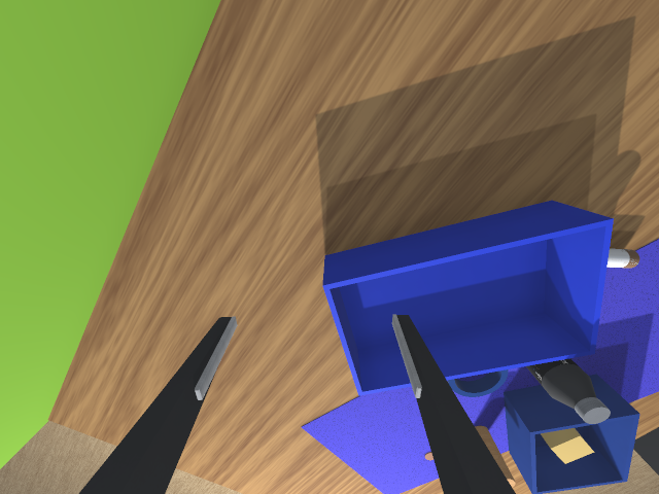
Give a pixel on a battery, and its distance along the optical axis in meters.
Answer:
(623, 258), 0.357 meters

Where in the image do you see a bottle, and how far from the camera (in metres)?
[570, 388], 0.341 metres

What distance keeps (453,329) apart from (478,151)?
10.78 inches

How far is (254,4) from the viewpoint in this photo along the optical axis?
28.0 centimetres

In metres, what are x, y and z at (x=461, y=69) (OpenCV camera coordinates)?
(0.149, -0.199, 0.300)

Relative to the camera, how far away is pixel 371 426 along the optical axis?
0.534 meters

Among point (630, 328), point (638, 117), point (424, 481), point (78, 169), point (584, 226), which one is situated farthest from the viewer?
point (424, 481)

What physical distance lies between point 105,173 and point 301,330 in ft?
1.085

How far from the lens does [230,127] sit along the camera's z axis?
32.6cm

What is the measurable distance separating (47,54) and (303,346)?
432mm

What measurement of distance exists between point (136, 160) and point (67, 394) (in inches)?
20.49

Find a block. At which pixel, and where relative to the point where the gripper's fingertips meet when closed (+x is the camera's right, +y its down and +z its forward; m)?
(567, 445), offset (0.405, 0.292, 0.304)

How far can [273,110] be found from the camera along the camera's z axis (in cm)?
31.9

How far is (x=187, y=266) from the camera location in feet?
1.318

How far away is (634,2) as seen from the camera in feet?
0.902

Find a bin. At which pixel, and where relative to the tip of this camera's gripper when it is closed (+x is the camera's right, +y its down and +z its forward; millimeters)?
(474,293), offset (229, 33, 267)

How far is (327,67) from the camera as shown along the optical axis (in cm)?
30.1

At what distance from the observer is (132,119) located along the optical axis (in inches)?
10.40

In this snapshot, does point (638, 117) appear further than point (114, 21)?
Yes

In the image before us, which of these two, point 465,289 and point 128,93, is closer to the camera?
point 128,93

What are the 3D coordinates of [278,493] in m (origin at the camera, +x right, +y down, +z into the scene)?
(-0.121, 0.587, 0.635)
